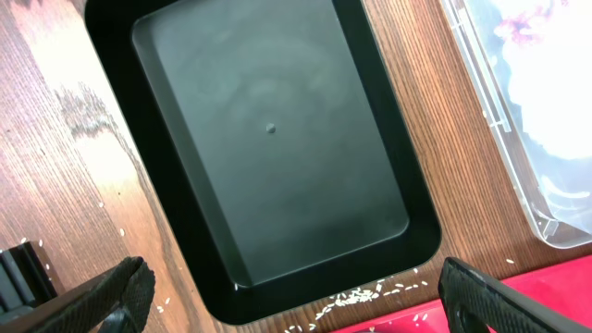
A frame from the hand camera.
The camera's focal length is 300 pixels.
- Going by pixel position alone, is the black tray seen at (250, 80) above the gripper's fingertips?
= yes
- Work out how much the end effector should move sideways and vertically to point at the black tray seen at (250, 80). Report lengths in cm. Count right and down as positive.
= -3.9, -2.7
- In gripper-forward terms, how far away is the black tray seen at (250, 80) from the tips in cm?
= 18.8
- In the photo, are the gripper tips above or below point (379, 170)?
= below
